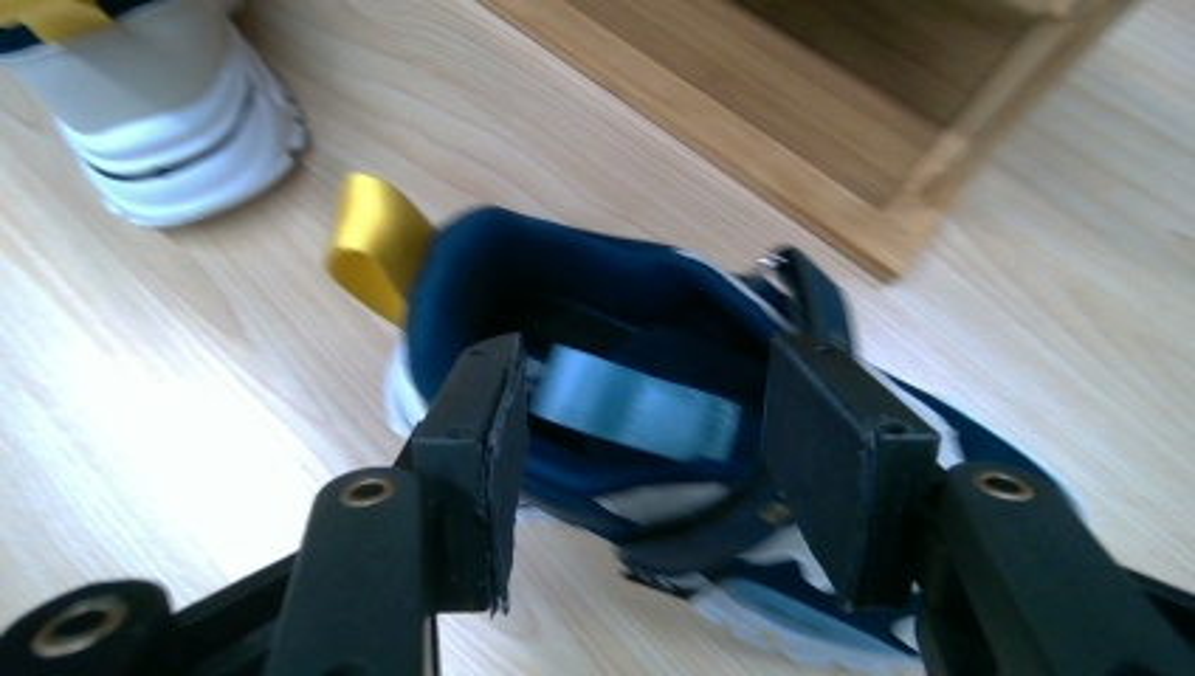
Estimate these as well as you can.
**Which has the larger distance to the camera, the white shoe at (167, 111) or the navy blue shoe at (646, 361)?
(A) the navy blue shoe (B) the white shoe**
B

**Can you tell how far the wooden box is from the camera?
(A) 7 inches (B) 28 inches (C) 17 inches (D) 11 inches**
D

